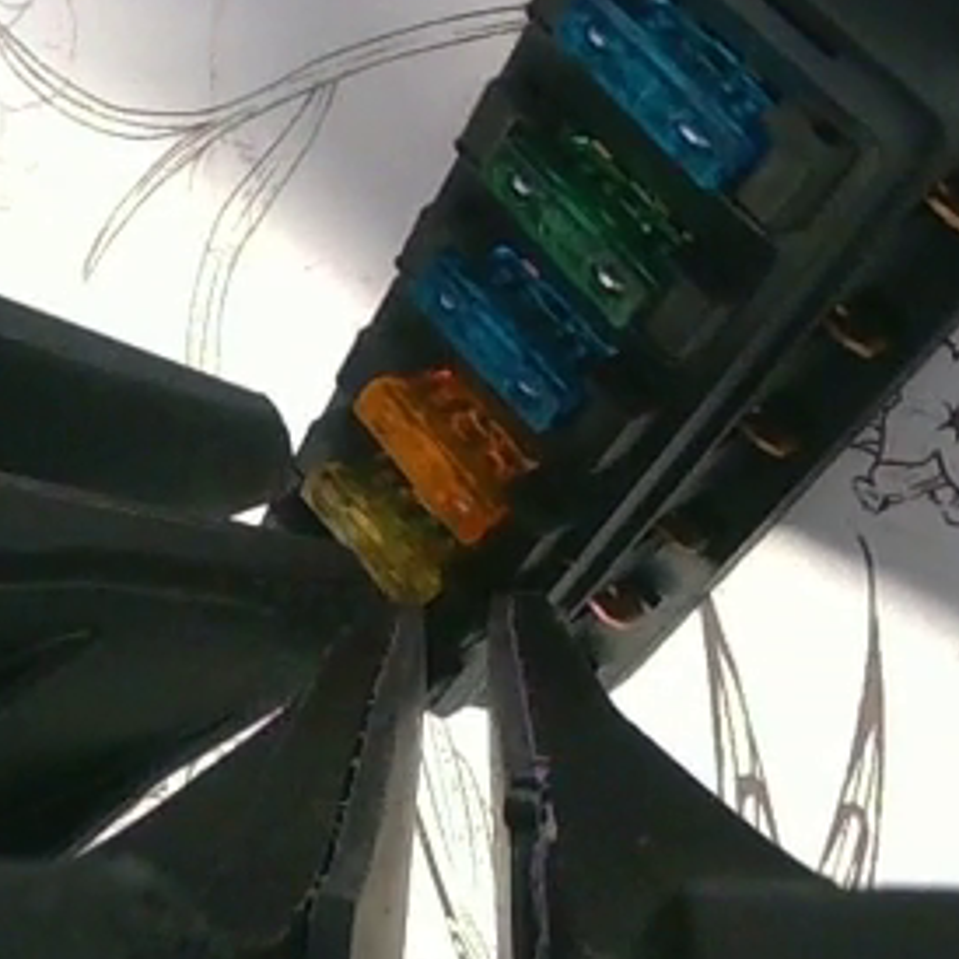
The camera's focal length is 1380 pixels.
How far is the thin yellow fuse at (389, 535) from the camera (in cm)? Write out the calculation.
Actual span ~ 1.8 cm
Edges: (327, 467), (438, 589)
Span in the image = sqrt((438 - 327)**2 + (589 - 467)**2) = 165 px
Distance = focal length * actual span / span in the image = 1380 * 1.8 / 165 = 15.1 cm
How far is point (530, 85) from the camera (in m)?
0.124
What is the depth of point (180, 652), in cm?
13.8
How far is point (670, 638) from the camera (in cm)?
17.2
